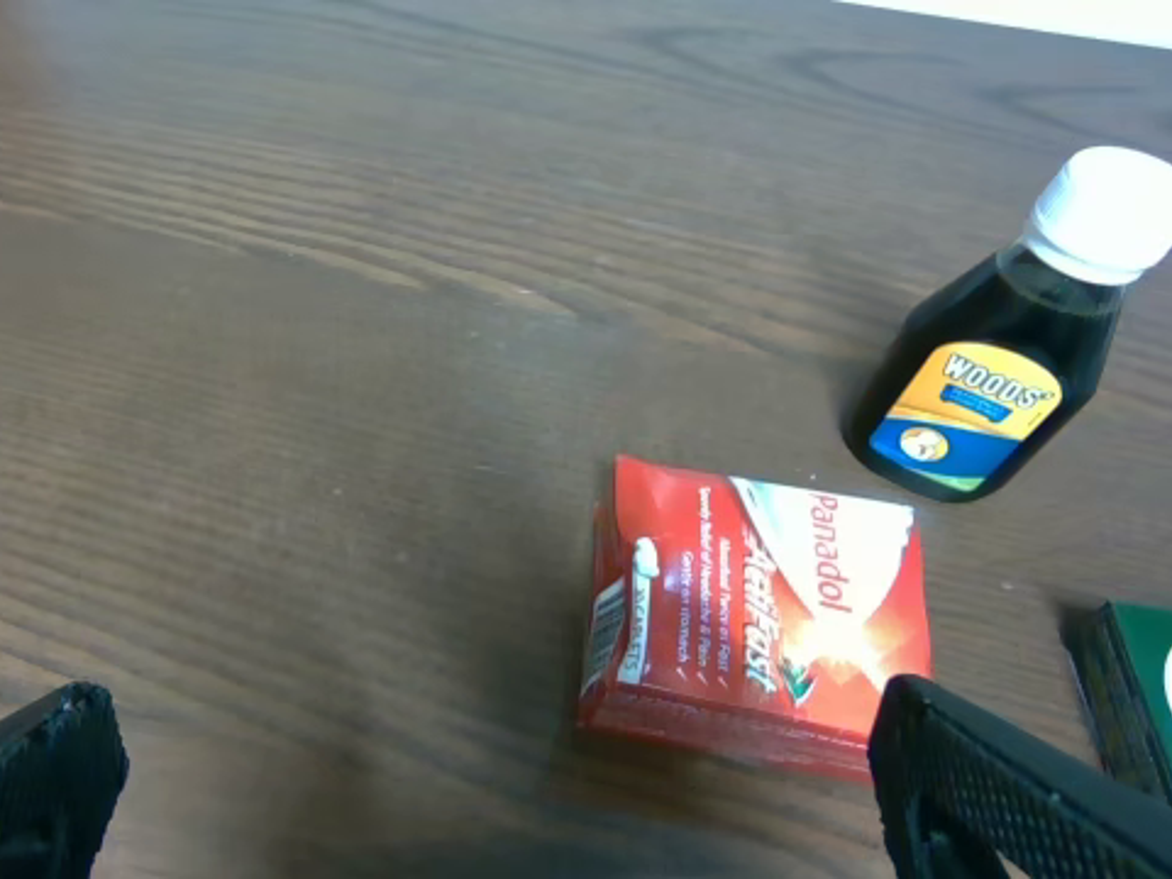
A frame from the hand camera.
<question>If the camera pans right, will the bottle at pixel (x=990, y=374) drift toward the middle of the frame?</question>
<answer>yes</answer>
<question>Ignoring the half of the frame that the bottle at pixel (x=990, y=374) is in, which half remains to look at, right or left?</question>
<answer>left</answer>
